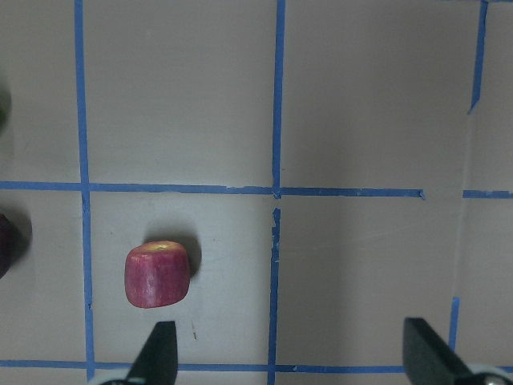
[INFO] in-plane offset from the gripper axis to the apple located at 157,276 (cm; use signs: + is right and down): -12.6, 6.2
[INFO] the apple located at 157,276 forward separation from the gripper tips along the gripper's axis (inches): 9.6
